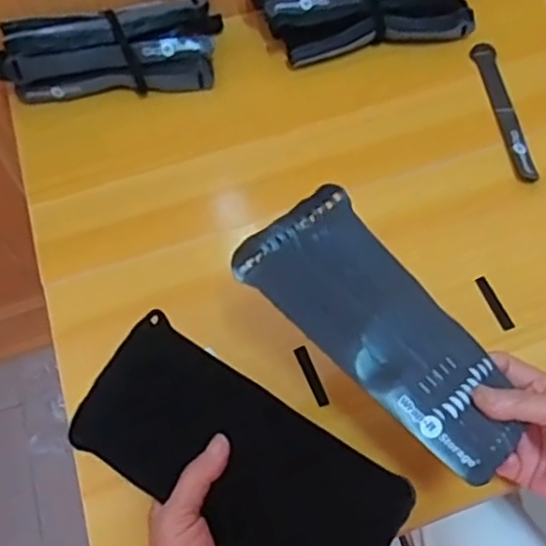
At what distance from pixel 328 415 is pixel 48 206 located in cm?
34.1

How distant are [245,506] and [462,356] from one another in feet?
0.532

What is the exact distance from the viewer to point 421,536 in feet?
1.677

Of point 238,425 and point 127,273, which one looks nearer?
point 238,425

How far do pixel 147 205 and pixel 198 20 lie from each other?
0.203 meters

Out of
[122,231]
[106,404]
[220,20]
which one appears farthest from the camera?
[220,20]

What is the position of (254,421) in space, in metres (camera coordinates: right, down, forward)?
(-0.011, 0.088, 0.389)

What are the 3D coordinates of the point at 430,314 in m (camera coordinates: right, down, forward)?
(0.102, 0.027, 0.421)

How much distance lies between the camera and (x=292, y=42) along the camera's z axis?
0.718m

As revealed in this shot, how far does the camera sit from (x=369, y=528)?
369 millimetres

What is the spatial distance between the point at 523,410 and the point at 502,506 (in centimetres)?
14.9

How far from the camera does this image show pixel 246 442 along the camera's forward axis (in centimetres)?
38.5

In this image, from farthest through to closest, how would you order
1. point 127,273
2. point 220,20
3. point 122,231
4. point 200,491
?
point 220,20 > point 122,231 > point 127,273 > point 200,491

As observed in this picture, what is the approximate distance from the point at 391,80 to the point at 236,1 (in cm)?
20.1

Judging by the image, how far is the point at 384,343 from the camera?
15.66 inches

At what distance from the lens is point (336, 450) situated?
1.248ft

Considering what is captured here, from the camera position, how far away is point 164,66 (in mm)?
691

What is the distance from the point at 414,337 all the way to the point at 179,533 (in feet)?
0.588

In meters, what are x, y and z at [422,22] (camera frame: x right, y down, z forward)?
(0.159, -0.262, 0.708)

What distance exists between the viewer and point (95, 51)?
2.231 ft

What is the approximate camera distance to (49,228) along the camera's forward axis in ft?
2.062

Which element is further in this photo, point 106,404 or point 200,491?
point 106,404

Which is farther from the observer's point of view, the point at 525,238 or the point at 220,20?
the point at 220,20
